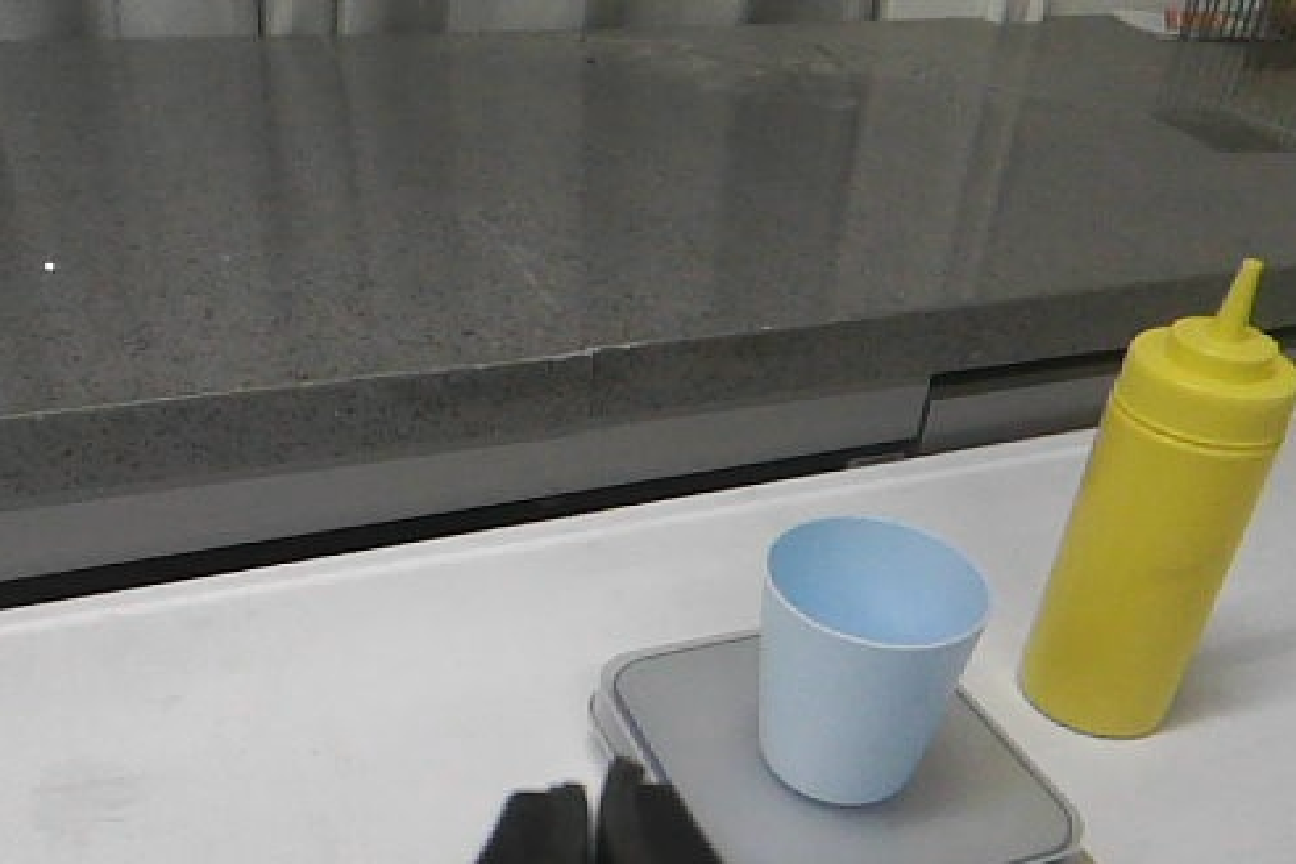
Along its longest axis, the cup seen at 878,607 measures 3.9 in.
